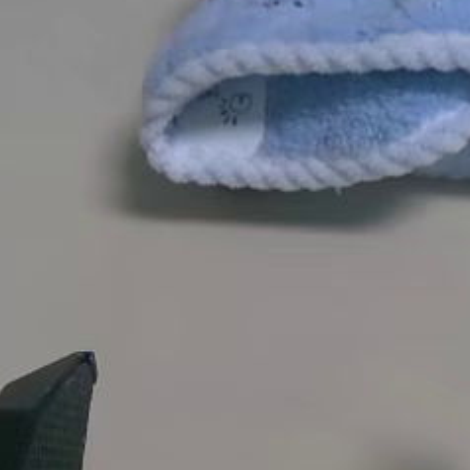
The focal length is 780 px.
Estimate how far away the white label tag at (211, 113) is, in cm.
19.0
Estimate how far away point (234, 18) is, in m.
0.187
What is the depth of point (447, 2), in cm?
18.6
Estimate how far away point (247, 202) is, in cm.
21.6
